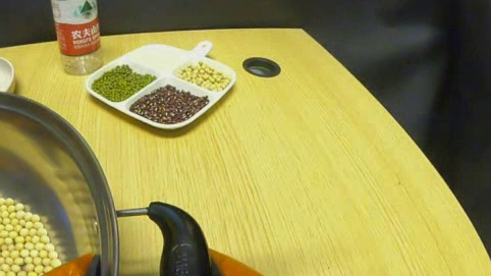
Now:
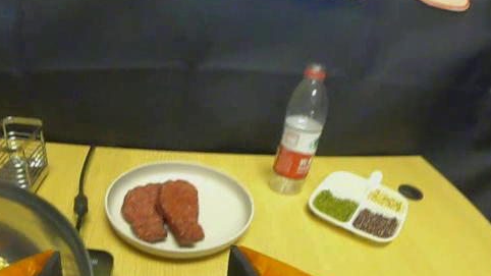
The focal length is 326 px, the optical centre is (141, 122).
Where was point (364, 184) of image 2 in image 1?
[180, 57]
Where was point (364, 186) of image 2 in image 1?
[178, 59]
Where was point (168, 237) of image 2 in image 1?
out of view
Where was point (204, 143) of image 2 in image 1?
[15, 39]
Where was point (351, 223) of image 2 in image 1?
[130, 103]
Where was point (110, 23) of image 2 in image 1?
out of view
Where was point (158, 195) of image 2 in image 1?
out of view
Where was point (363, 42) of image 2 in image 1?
out of view
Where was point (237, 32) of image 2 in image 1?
out of view
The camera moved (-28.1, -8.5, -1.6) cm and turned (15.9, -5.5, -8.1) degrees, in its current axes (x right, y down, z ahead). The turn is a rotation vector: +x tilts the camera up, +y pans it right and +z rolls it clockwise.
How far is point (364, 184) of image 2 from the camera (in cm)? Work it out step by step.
Match in image 1: (180, 57)
Lens distortion: too large to triangulate
Depth ≈ 46.2 cm
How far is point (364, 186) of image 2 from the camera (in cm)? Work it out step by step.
Match in image 1: (178, 59)
Lens distortion: too large to triangulate
Depth ≈ 45.7 cm
